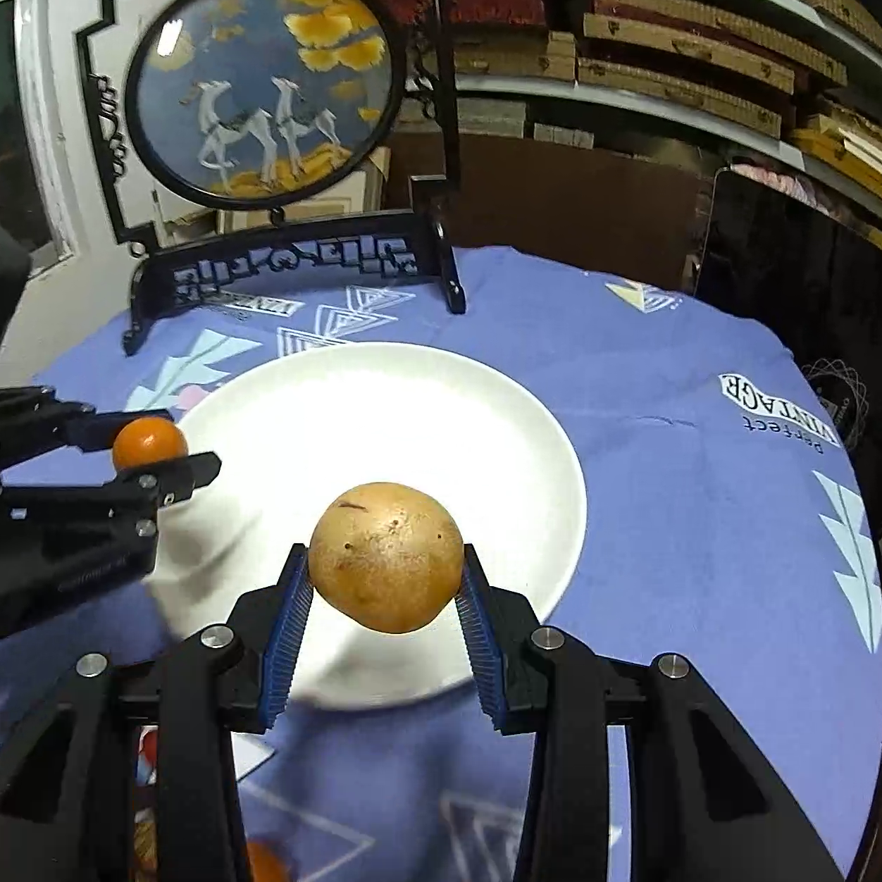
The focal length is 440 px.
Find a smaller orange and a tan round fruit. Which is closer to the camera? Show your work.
Smaller orange: pixel (144, 441), depth ~ 17.1 cm
Tan round fruit: pixel (387, 549), depth ~ 10.0 cm
Comparison: 10.0 < 17.1
Answer: tan round fruit
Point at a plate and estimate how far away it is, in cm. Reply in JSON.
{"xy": [301, 428], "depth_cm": 30.2}
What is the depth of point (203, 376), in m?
0.377
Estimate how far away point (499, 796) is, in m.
0.137
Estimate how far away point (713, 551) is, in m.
0.205
